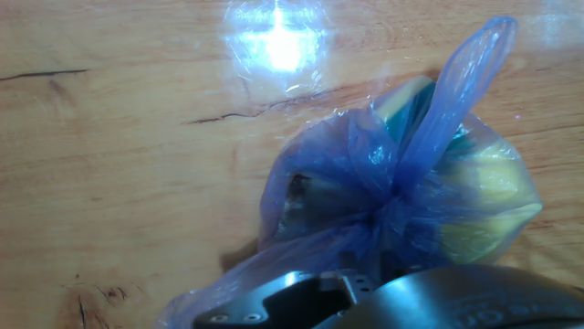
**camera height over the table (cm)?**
41.4 cm

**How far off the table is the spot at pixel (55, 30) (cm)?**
0.0 cm

